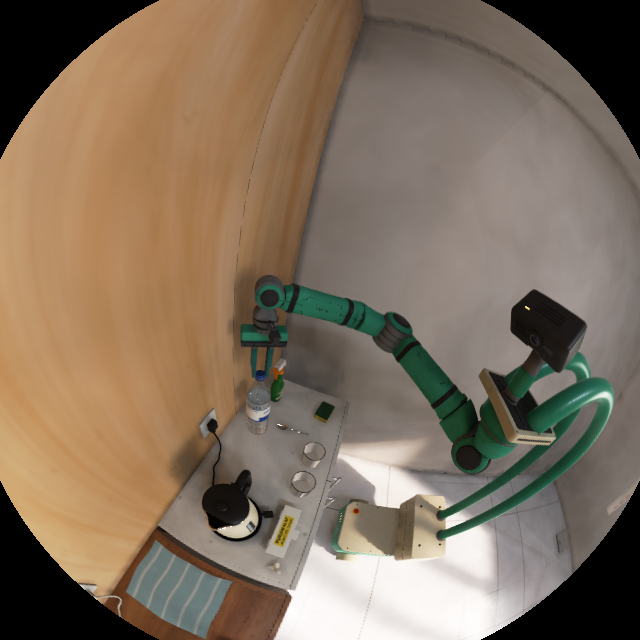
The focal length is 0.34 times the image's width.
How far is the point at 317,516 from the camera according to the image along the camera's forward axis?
0.511 meters

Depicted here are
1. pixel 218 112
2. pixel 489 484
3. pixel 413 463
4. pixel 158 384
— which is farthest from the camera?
pixel 413 463

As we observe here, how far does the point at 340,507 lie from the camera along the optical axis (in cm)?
111.7

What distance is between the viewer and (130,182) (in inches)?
6.61

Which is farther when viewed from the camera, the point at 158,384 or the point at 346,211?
the point at 346,211

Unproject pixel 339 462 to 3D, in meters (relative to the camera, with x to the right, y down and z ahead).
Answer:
(0.157, 1.145, 1.471)

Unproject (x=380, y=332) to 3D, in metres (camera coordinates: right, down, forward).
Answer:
(0.179, 0.037, 0.621)

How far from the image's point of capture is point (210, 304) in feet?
1.553

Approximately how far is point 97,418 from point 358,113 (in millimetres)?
1291

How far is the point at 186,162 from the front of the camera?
0.242m

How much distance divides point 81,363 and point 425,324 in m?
1.168

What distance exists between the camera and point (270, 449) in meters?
0.717

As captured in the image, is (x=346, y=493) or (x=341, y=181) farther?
(x=346, y=493)

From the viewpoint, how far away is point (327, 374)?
123.1cm

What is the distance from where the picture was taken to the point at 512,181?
560 mm

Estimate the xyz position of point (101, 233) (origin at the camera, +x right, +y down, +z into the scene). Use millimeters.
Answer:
(-283, -112, 159)

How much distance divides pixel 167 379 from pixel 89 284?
0.909 ft

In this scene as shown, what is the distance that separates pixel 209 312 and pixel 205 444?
19.22 inches

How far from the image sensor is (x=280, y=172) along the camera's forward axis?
1.780ft

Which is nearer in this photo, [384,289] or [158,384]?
[158,384]

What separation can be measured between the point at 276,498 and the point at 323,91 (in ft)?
4.885

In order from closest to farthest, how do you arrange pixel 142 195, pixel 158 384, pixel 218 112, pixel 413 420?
pixel 142 195 < pixel 218 112 < pixel 158 384 < pixel 413 420

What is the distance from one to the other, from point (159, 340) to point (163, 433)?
0.250 metres
